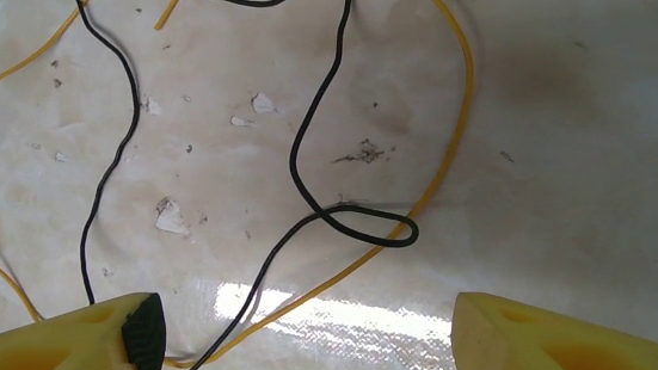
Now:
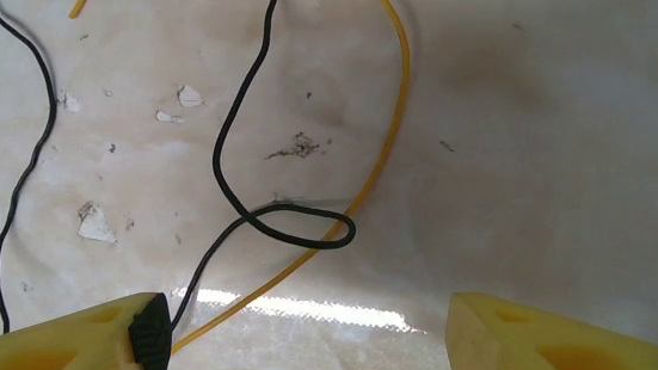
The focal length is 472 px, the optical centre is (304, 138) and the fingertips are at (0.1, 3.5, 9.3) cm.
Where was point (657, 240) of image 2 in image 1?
out of view
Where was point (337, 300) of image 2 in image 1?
[397, 296]
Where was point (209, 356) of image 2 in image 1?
[273, 343]
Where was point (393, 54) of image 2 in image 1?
[457, 68]
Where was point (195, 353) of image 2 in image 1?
[260, 341]
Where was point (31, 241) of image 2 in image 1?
[112, 231]
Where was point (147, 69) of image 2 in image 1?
[224, 78]
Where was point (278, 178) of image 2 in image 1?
[344, 181]
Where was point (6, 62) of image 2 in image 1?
[96, 68]
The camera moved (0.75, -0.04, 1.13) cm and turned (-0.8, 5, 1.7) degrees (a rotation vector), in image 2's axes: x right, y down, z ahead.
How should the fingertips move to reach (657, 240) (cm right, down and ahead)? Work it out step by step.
Match in image 1: out of view, so can't triangulate
Depth by eye ~ 10.5 cm
Right of the camera ~ 8.0 cm
Down from the camera ~ 2.3 cm
Offset = (right, down, depth) - fingertips = (8.0, 2.3, 10.5) - (0.1, 3.5, 9.3) = (7.9, -1.2, 1.2) cm
Would closing now pinch that exact spot? no
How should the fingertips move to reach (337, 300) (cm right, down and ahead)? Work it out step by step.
Match in image 1: (397, 296)
Lens distortion: small
With the camera's turn undone = (397, 296) rotated by (0.8, -5, -1.7) degrees = (359, 284)
Parallax in x = 359 - 337 = 22 px
Pixels from centre = 359 - 304 = 55 px
Depth = (focal length * move right - pixels from centre * move ahead) / parallax = (472 * 0.75 - 55 * 1.13) / 22 = (354 - 62.15) / 22 = 291.85 / 22 = 13.3 cm
Right of the camera = (x - centre x) * depth / focal length = (337 - 304) * 13.3 / 472 = 0.9 cm
Down from the camera = (y - centre y) * depth / focal length = (300 - 138) * 13.3 / 472 = 4.6 cm
Offset = (right, down, depth) - fingertips = (0.9, 4.6, 13.3) - (0.1, 3.5, 9.3) = (0.8, 1.1, 4.0) cm
Would closing now pinch that exact spot? no
